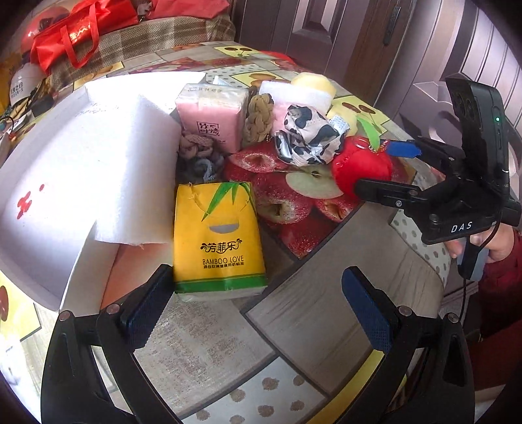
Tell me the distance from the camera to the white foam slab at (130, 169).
about 10 cm
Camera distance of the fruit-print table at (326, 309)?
about 12 cm
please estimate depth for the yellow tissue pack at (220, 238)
about 11 cm
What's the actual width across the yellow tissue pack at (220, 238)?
about 5 cm
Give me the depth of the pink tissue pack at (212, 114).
about 13 cm
